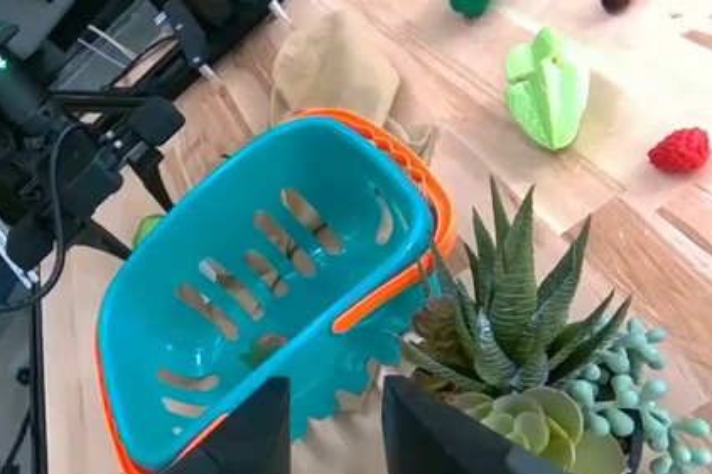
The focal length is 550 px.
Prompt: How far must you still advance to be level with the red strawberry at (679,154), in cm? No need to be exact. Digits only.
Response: 21

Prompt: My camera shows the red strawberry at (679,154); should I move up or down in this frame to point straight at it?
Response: up

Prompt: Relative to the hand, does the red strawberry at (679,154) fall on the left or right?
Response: right

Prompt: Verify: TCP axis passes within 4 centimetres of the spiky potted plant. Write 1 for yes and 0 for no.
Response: 0

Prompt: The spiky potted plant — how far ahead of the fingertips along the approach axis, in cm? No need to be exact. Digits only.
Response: 10

